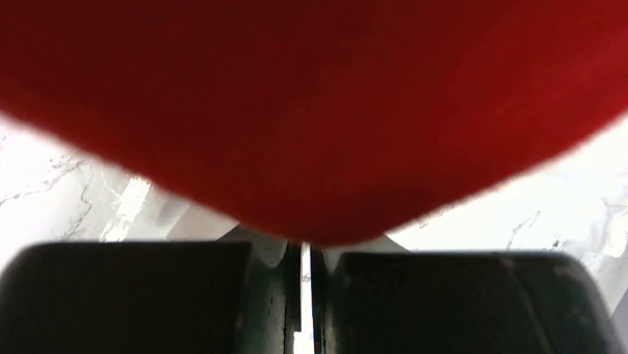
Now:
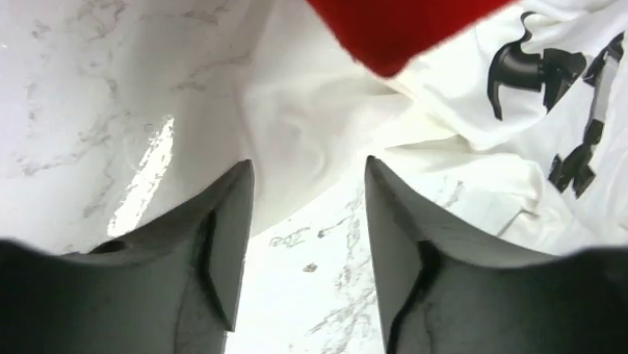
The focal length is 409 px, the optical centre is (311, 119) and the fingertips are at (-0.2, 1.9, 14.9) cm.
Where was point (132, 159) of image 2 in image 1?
[110, 184]
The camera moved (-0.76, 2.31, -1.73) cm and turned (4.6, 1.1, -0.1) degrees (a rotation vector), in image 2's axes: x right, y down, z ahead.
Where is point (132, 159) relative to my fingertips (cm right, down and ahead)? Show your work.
Same point in image 1: (110, 184)
Lens distortion: small
With the camera's turn undone = (110, 184) rotated by (-4.6, -1.1, 0.1) degrees = (97, 219)
Parallax in y = 219 - 159 = 60 px
Pixels from centre = 219 - 119 = 100 px
Depth = (focal length * move down - pixels from centre * move ahead) / parallax = (409 * 2.31 - 100 * (-1.73)) / 60 = (944.79 - (-173)) / 60 = 1117.79 / 60 = 18.6 cm
Right of the camera = (x - centre x) * depth / focal length = (132 - 311) * 18.6 / 409 = -8.1 cm
Down from the camera = (y - centre y) * depth / focal length = (159 - 119) * 18.6 / 409 = 1.8 cm
Offset = (right, down, depth) - fingertips = (-8.1, 1.8, 18.6) - (-0.2, 1.9, 14.9) = (-7.9, -0.1, 3.7) cm
Would closing now pinch that exact spot? no
